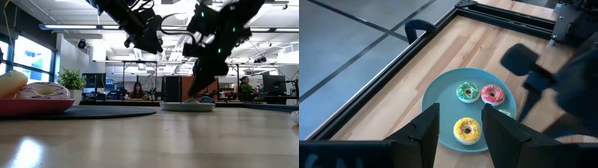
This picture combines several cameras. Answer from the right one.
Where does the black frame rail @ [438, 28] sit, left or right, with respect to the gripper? left
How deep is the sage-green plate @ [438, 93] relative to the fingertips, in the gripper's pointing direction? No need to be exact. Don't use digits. two hundred seventeen millimetres
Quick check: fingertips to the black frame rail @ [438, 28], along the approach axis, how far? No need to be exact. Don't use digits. four hundred twenty-three millimetres
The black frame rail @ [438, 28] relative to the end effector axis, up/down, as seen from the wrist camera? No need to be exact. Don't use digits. sixty-two millimetres up
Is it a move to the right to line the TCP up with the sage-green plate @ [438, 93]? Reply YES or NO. NO
